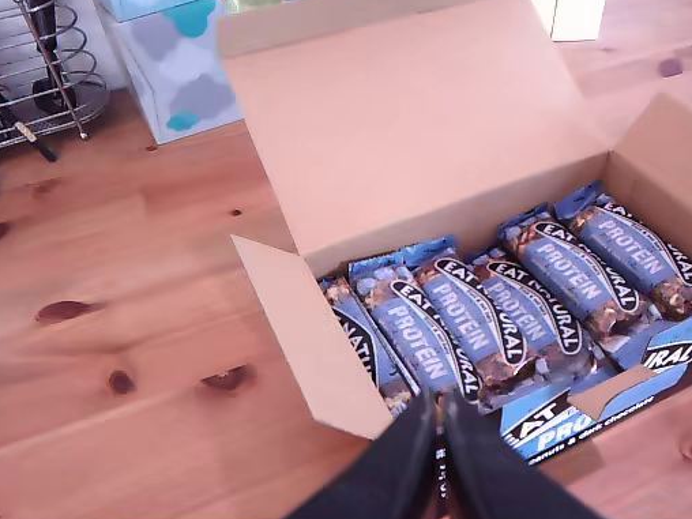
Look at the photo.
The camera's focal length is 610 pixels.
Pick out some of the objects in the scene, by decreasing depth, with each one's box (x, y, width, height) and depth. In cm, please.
- blue protein bar: [349, 252, 132, 150], 37.4 cm
- blue protein bar: [499, 204, 163, 164], 37.2 cm
- blue protein bar: [402, 236, 133, 167], 35.9 cm
- blue protein bar: [467, 247, 128, 137], 35.5 cm
- blue protein bar: [320, 277, 100, 138], 32.2 cm

